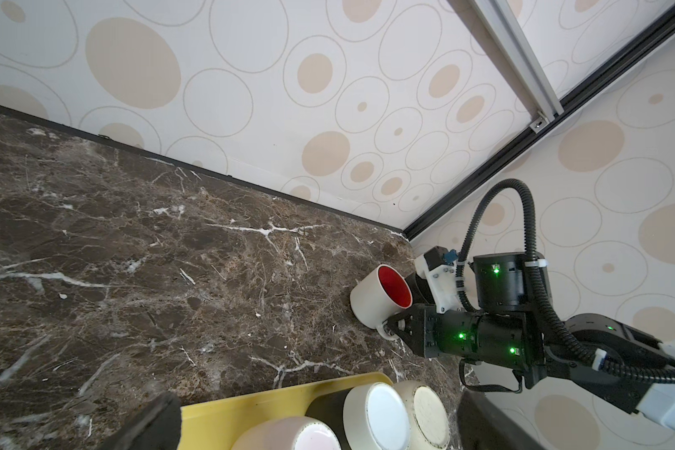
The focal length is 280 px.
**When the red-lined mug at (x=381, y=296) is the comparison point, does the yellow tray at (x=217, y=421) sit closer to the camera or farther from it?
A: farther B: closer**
B

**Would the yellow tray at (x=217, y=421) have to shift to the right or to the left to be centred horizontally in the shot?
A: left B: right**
B

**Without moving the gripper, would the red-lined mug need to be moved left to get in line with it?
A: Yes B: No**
A

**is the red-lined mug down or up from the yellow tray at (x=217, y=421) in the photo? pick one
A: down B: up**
B

